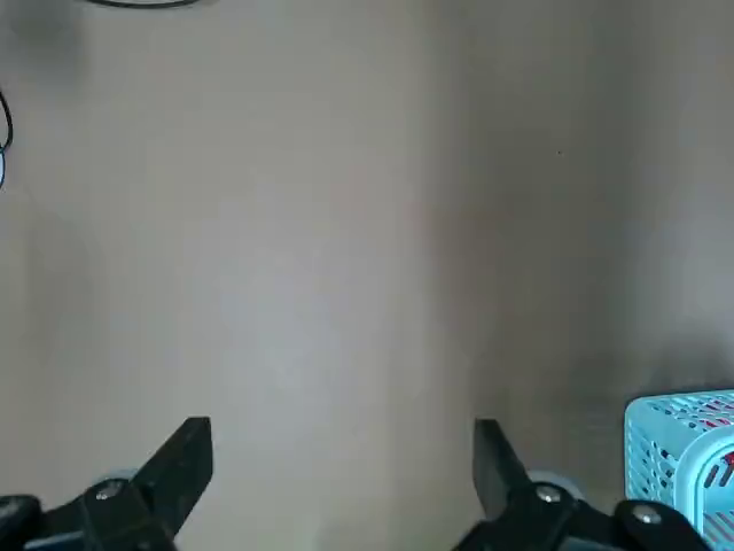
Distance (the surface at 619,48, the surface at 258,102): 471 mm
3D distance between the surface at 513,144 and the surface at 306,303: 349 mm
the surface at 576,109 camera range: 577 mm
the surface at 421,172 depth value: 590 mm
the surface at 670,167 depth from viewpoint: 585 mm
